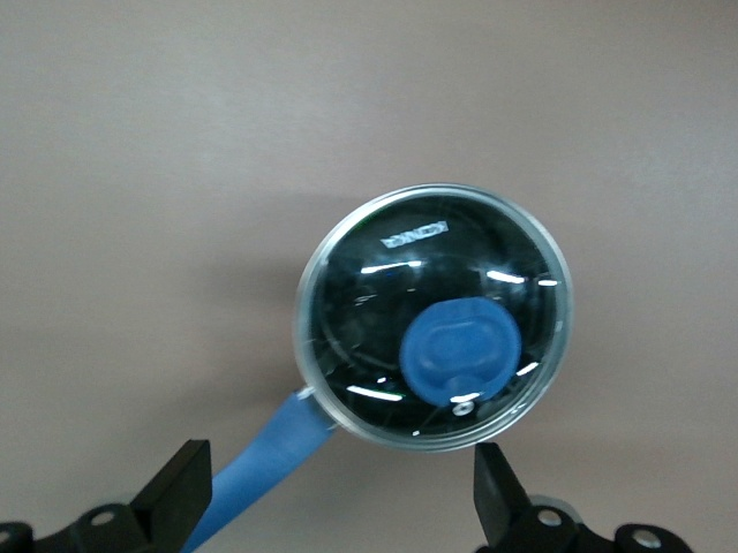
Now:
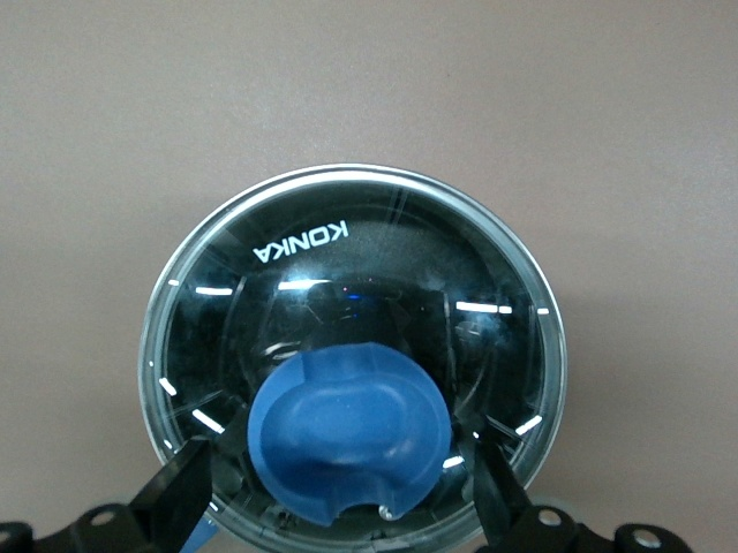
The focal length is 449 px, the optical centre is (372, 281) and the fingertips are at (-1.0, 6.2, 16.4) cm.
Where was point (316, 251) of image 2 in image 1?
[424, 241]
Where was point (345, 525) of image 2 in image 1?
[433, 422]
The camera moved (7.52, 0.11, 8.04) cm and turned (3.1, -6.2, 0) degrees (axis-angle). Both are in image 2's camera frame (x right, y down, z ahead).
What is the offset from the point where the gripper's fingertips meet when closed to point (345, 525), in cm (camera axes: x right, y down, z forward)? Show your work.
Same point in image 1: (433, 422)
Lens distortion: small
Without the rotation = (433, 422) rotated by (-3.1, 6.2, 0) degrees = (485, 453)
Parallax in x = 485 - 345 = 140 px
Pixels from centre = 485 - 372 = 113 px
Depth = (focal length * move right - pixels from centre * move ahead) / parallax = (449 * 7.52 - 113 * 8.04) / 140 = (3376.48 - 908.52) / 140 = 2467.96 / 140 = 17.6 cm
Right of the camera = (x - centre x) * depth / focal length = (345 - 372) * 17.6 / 449 = -1.1 cm
Down from the camera = (y - centre y) * depth / focal length = (525 - 281) * 17.6 / 449 = 9.6 cm
Offset = (right, down, depth) - fingertips = (-1.1, 9.6, 17.6) - (-1.0, 6.2, 16.4) = (-0.1, 3.4, 1.2) cm
Is that point where the fingertips would close? no
